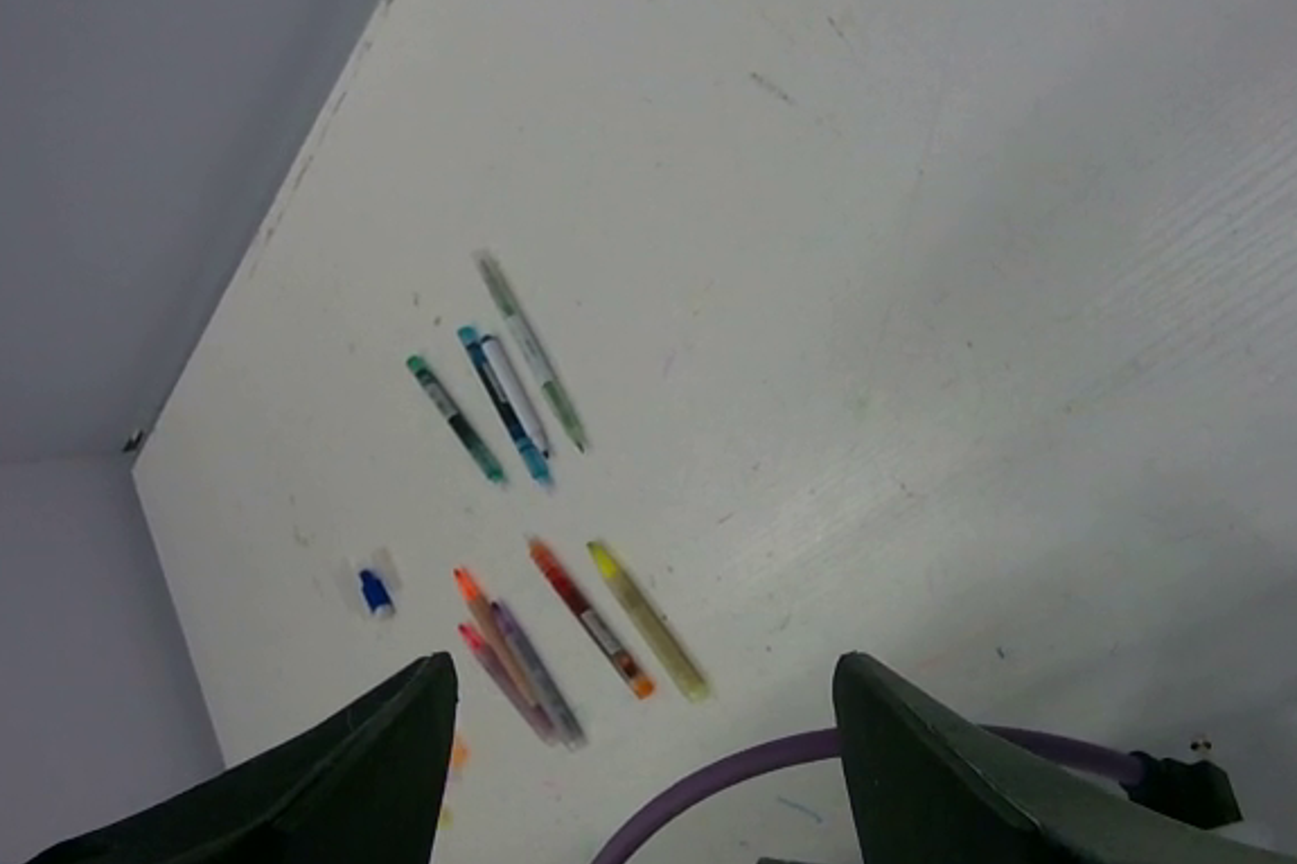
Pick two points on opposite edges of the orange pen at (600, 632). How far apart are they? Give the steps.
Actual span ≈ 11.8 cm
Opposite edges: (531, 543), (648, 694)
Span in pixels = √((648 − 531)² + (694 − 543)²) = 191 px
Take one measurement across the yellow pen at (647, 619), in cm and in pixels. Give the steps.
Actual span ≈ 10.6 cm
Opposite edges: (594, 542), (702, 697)
Span in pixels = √((702 − 594)² + (697 − 542)²) = 189 px
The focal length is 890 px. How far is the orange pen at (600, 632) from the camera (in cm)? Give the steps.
Depth = focal length × actual span ÷ span in pixels = 890 × 11.8 ÷ 191 = 55.0 cm
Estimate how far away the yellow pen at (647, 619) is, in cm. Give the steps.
Depth = focal length × actual span ÷ span in pixels = 890 × 10.6 ÷ 189 = 49.9 cm
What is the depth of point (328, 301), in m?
0.671
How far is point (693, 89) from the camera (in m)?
0.424
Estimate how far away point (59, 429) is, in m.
0.922
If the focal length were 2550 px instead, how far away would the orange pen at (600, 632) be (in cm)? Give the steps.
Depth = focal length × actual span ÷ span in pixels = 2550 × 11.8 ÷ 191 = 157.5 cm
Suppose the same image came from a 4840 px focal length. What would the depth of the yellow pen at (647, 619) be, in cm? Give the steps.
Depth = focal length × actual span ÷ span in pixels = 4840 × 10.6 ÷ 189 = 271.4 cm
